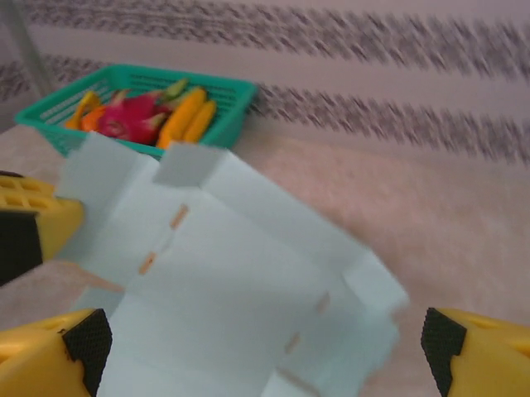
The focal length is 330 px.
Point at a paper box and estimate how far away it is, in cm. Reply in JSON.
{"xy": [249, 298], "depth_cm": 26.8}
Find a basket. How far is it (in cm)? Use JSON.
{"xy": [46, 115], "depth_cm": 57.4}
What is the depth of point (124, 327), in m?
0.252
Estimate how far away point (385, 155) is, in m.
0.616
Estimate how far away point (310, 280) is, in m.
0.272
